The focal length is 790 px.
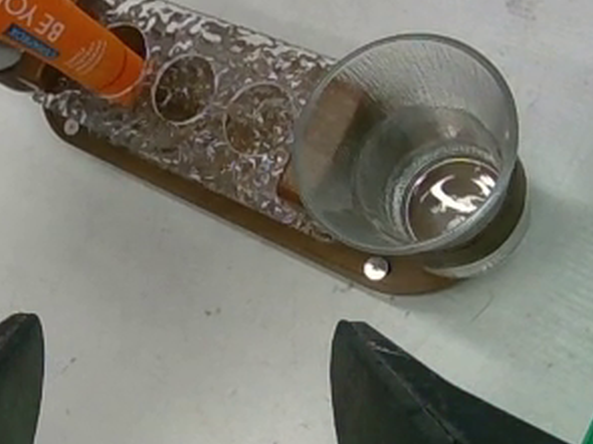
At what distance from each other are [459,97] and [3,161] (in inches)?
13.67

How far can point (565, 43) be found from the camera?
0.419 metres

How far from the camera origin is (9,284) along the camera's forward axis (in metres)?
0.515

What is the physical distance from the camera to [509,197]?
1.064ft

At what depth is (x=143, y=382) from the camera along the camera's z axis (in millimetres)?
463

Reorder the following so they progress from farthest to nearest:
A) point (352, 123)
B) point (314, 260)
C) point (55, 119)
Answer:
point (55, 119), point (314, 260), point (352, 123)

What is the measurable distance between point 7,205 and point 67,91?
15.5 centimetres

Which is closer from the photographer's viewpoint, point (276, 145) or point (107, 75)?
point (276, 145)

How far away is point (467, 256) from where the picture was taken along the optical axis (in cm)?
33.3

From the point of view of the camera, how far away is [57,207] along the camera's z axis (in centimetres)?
51.3

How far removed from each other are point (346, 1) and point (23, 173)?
0.803 ft

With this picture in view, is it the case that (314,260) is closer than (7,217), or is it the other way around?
(314,260)

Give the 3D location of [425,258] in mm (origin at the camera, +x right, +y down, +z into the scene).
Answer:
(52, 15, 334)

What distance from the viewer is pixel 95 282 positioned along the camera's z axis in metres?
0.490

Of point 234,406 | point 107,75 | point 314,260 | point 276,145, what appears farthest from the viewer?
point 234,406

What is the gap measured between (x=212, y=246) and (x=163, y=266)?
3.4cm

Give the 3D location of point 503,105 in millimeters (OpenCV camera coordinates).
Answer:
(70, -40, 283)

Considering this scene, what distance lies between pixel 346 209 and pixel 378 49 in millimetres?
63

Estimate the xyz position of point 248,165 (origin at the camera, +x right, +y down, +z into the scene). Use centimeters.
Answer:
(-2.3, -2.5, 36.2)

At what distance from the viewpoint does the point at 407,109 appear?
335 mm

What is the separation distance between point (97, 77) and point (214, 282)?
0.141 m

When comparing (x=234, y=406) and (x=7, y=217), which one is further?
(x=7, y=217)

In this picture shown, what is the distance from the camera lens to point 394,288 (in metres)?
0.395
